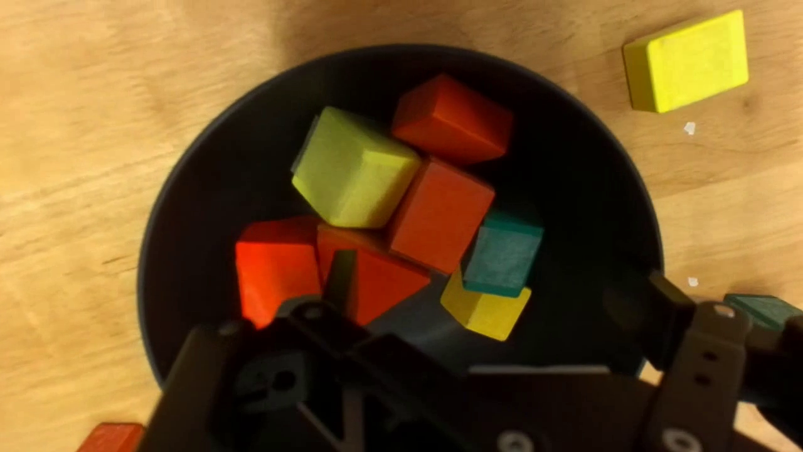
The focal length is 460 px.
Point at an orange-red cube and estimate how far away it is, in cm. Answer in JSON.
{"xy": [443, 217], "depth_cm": 16.4}
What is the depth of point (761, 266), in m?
0.229
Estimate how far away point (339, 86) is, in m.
0.147
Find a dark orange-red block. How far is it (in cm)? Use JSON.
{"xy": [452, 122], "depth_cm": 14.7}
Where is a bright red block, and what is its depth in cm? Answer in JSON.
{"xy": [279, 272], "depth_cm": 15.8}
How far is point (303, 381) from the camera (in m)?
0.115
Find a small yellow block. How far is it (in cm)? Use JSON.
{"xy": [489, 315], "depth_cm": 19.7}
